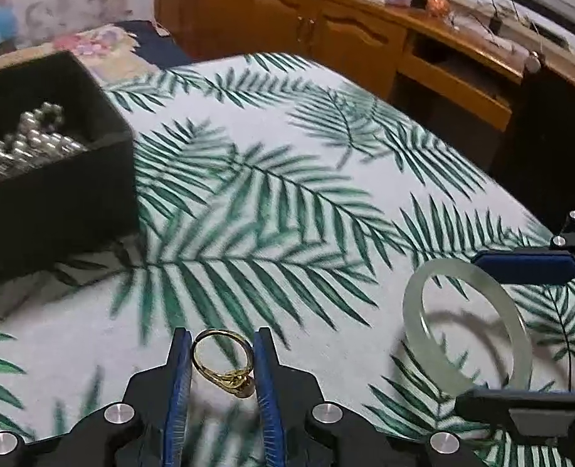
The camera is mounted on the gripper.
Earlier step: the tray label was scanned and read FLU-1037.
How far is the spot at (276, 117) from me, looking through this camera? Measure in centimeters. Use a full sentence.

The image puts the spot at (276, 117) at a depth of 28.1cm.

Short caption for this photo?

Gripper reaching for small jewelry

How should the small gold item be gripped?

Gently, with light fingertip pressure

From this vantage point, how far off is the leaf-print cloth at (256, 219)? Measure in centimeters. Use a full sentence.

The z-distance from the camera to the leaf-print cloth at (256, 219) is 20.2cm.

Find the distance between the leaf-print cloth at (256, 219) and the spot at (313, 117). Measure in centimeters. Use a full sentence.

A string stretched from the leaf-print cloth at (256, 219) to the spot at (313, 117) would measure 12.8cm.

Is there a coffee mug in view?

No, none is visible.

is the camera less than 20cm away from the spot at (26, 407)
Return a boolean.

true

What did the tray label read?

FLU-1037

